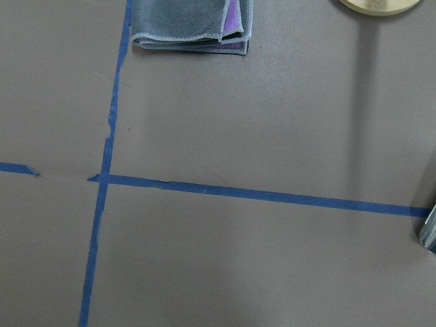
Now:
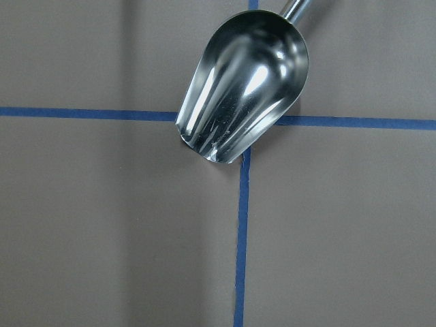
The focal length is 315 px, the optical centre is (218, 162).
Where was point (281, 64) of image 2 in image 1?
out of view
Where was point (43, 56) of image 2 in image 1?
[270, 140]
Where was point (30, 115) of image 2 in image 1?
[253, 197]
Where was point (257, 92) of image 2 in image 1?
out of view
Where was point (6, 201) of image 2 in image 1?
[219, 285]
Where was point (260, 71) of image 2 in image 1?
out of view
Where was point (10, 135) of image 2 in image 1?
[229, 216]
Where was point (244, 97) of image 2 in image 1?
out of view
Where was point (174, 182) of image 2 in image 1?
[402, 278]
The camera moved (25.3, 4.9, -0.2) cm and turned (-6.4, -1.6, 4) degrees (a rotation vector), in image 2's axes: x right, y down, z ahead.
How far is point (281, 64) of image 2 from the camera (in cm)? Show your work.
In image 1: out of view, so can't triangulate
Estimated depth ~ 29.4 cm
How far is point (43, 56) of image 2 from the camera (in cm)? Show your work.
In image 1: (270, 140)
Lens distortion: small
With the camera's turn undone = (270, 140) rotated by (6.4, 1.6, -4) degrees = (277, 100)
Disparity in x = 277 - 43 = 234 px
Pixels from centre = 277 - 218 = 59 px
Depth = (focal length * move right - pixels from centre * move ahead) / disparity = (315 * 25.3 - 59 * (-0.2)) / 234 = (7969.5 - (-11.8)) / 234 = 7981.3 / 234 = 34.1 cm
